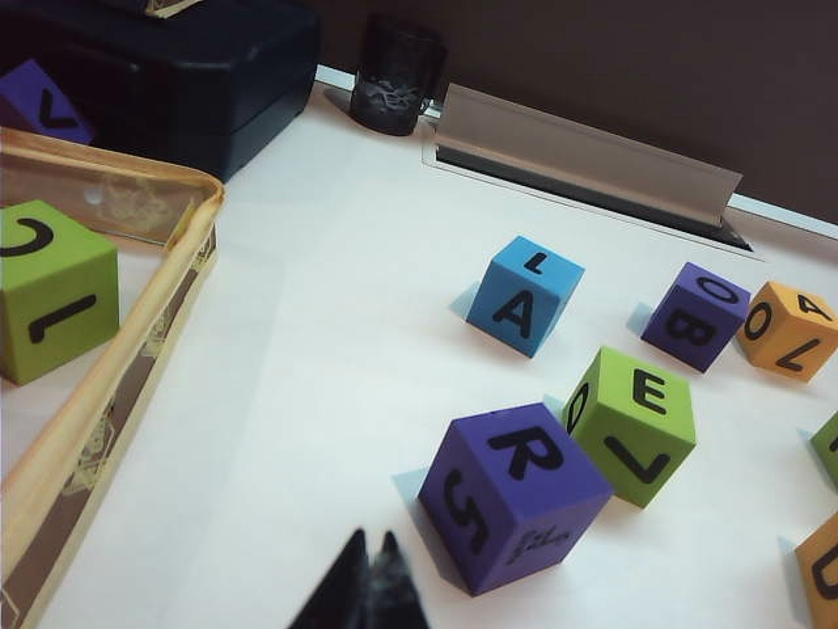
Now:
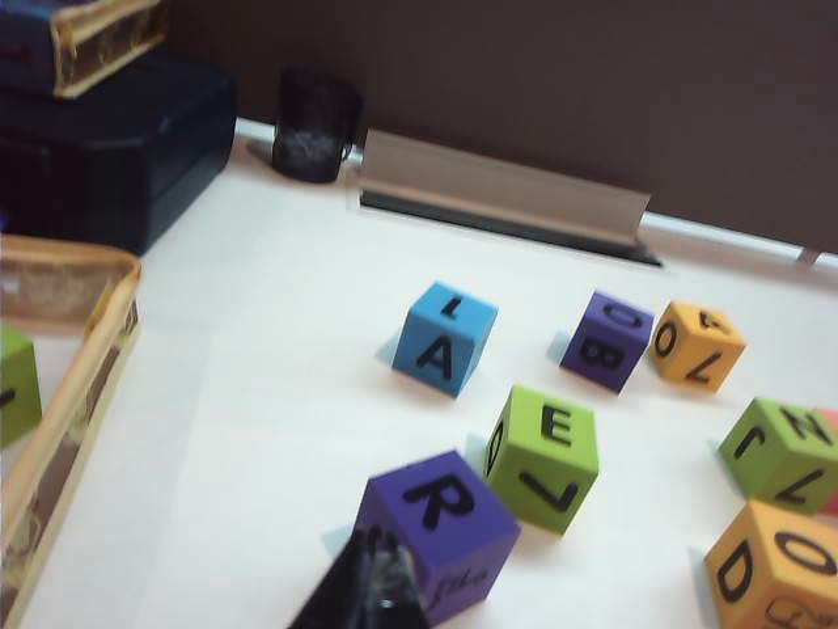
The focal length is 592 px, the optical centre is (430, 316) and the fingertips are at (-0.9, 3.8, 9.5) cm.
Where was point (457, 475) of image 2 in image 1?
[544, 428]
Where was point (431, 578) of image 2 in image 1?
[517, 528]
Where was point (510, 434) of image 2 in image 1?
[599, 394]
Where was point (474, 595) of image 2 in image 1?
[552, 557]
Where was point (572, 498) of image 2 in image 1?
[660, 470]
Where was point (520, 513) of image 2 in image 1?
[608, 476]
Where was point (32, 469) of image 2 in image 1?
[109, 375]
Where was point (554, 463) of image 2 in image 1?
[648, 429]
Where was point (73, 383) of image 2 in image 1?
[155, 294]
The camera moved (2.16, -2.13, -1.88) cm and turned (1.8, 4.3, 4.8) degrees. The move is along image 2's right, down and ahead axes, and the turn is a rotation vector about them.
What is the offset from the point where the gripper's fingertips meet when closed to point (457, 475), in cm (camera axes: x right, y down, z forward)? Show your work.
Same point in image 1: (544, 428)
Lens distortion: small
Without the rotation = (544, 428) rotated by (-1.8, -4.3, -4.8) degrees = (509, 438)
Shift in x = 509 - 457 = 52 px
Pixels from centre = 509 - 430 = 79 px
Depth = (focal length × move right - pixels from centre × move ahead) / shift = (592 × 2.16 - 79 × (-1.88)) / 52 = (1278.72 - (-148.52)) / 52 = 1427.24 / 52 = 27.4 cm
Right of the camera = (x - centre x) × depth / focal length = (457 - 430) × 27.4 / 592 = 1.2 cm
Down from the camera = (y - centre y) × depth / focal length = (475 - 316) × 27.4 / 592 = 7.4 cm
From the fingertips = (right, down, depth) - fingertips = (1.2, 7.4, 27.4) - (-0.9, 3.8, 9.5) = (2.1, 3.6, 17.9) cm
Between the fingers? no
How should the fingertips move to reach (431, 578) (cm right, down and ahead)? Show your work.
Same point in image 1: (517, 528)
Lens distortion: small
Without the rotation = (517, 528) rotated by (-1.8, -4.3, -4.8) degrees = (491, 541)
Shift in x = 491 - 431 = 60 px
Pixels from centre = 491 - 430 = 61 px
Depth = (focal length × move right - pixels from centre × move ahead) / shift = (592 × 2.16 - 61 × (-1.88)) / 60 = (1278.72 - (-114.68)) / 60 = 1393.4 / 60 = 23.2 cm
Right of the camera = (x - centre x) × depth / focal length = (431 - 430) × 23.2 / 592 = 0.0 cm
Down from the camera = (y - centre y) × depth / focal length = (578 - 316) × 23.2 / 592 = 10.3 cm
From the fingertips = (right, down, depth) - fingertips = (0.0, 10.3, 23.2) - (-0.9, 3.8, 9.5) = (0.9, 6.5, 13.7) cm
Between the fingers? no
